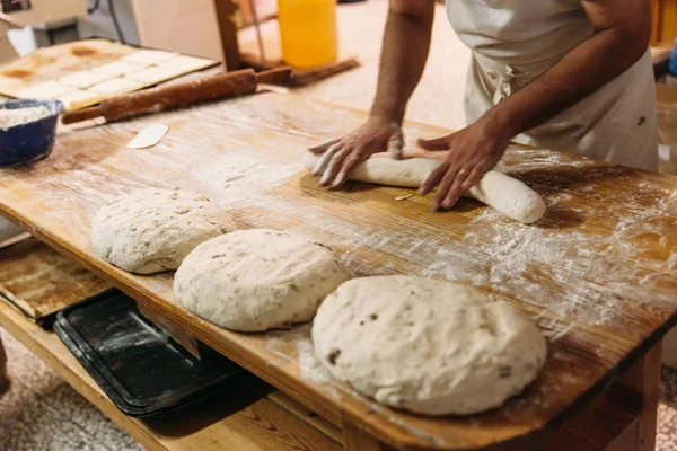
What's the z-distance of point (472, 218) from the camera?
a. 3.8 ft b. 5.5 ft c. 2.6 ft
b

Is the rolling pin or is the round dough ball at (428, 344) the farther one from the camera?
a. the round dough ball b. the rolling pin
b

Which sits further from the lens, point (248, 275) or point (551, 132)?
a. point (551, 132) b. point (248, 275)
a

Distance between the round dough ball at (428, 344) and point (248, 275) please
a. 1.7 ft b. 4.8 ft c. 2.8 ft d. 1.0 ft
d

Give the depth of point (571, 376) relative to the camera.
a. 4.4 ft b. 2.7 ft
a

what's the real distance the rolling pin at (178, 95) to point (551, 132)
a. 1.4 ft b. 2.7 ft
b

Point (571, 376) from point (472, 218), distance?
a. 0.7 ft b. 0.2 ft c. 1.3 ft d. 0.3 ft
c

